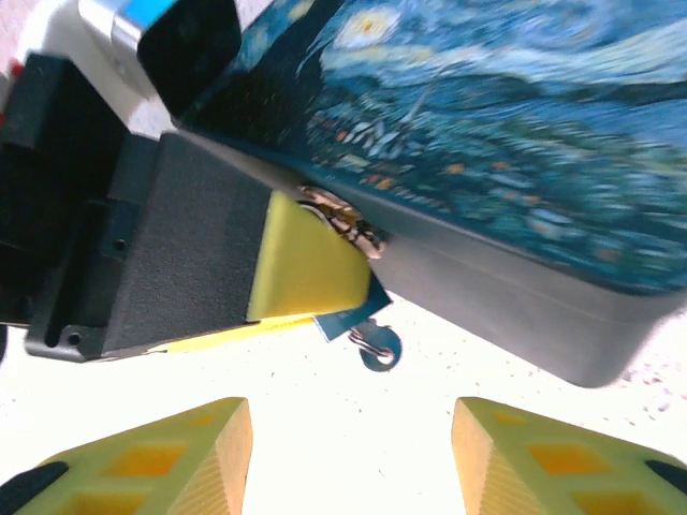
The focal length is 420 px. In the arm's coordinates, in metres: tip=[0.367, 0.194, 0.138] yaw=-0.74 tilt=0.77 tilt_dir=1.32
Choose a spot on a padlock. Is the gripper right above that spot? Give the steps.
Padlock: pixel (341, 224)
Where the gripper would land: (457, 378)
Error right in the image: about -0.012 m
Error up in the image: about 0.052 m
Image right, in the arm's axes = (cos(yaw), sin(yaw)) = (cos(-0.74), sin(-0.74)) = (0.738, -0.674)
Image up, in the arm's axes = (-sin(yaw), cos(yaw)) = (0.674, 0.738)
Move = error right * image right + error up * image up = -0.012 * (0.738, -0.674) + 0.052 * (0.674, 0.738) = (0.026, 0.046) m
New position = tip + move = (0.367, 0.194) + (0.026, 0.046) = (0.393, 0.240) m
Length of the move = sqrt(0.026^2 + 0.046^2) = 0.053 m
Lined up (within 0.02 m)? 0.053 >= 0.02, so no
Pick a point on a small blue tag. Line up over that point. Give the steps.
Small blue tag: pixel (341, 322)
Where the gripper would land: (457, 378)
Error right in the image: about -0.015 m
Error up in the image: about 0.023 m
Image right, in the arm's axes = (cos(yaw), sin(yaw)) = (cos(-0.74), sin(-0.74)) = (0.738, -0.674)
Image up, in the arm's axes = (-sin(yaw), cos(yaw)) = (0.674, 0.738)
Move = error right * image right + error up * image up = -0.015 * (0.738, -0.674) + 0.023 * (0.674, 0.738) = (0.004, 0.027) m
New position = tip + move = (0.367, 0.194) + (0.004, 0.027) = (0.371, 0.221) m
Length of the move = sqrt(0.004^2 + 0.027^2) = 0.027 m
Lined up to begin with (within 0.02 m)? 0.027 >= 0.02, so no
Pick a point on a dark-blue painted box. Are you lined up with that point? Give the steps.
Dark-blue painted box: pixel (505, 140)
Where the gripper would land: (457, 378)
Error right in the image: about 0.037 m
Error up in the image: about 0.063 m
Image right, in the arm's axes = (cos(yaw), sin(yaw)) = (cos(-0.74), sin(-0.74)) = (0.738, -0.674)
Image up, in the arm's axes = (-sin(yaw), cos(yaw)) = (0.674, 0.738)
Move = error right * image right + error up * image up = 0.037 * (0.738, -0.674) + 0.063 * (0.674, 0.738) = (0.070, 0.022) m
New position = tip + move = (0.367, 0.194) + (0.070, 0.022) = (0.437, 0.216) m
Length of the move = sqrt(0.070^2 + 0.022^2) = 0.073 m
Lined up (within 0.02 m)? 0.073 >= 0.02, so no
